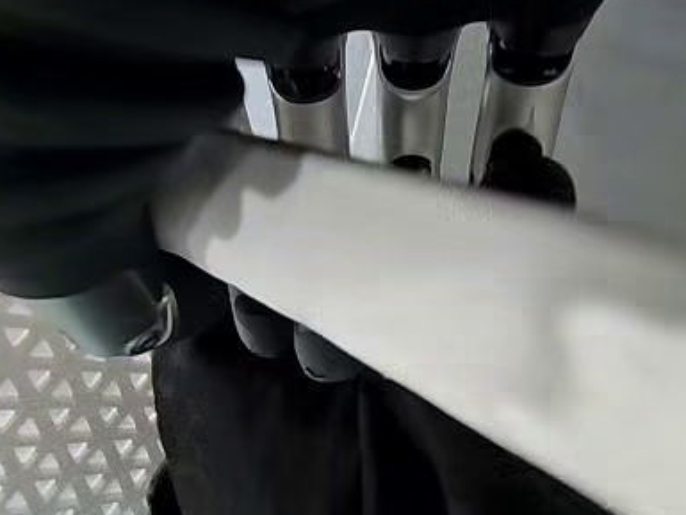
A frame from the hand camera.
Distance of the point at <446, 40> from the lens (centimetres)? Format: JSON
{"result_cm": 9.9}
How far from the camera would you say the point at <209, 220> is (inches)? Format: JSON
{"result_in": 3.4}
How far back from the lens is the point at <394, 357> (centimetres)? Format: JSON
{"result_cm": 6.9}
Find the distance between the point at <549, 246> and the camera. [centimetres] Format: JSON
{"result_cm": 5.8}
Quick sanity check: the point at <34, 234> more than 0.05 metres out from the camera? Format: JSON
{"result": true}
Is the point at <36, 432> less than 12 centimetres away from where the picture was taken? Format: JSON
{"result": false}
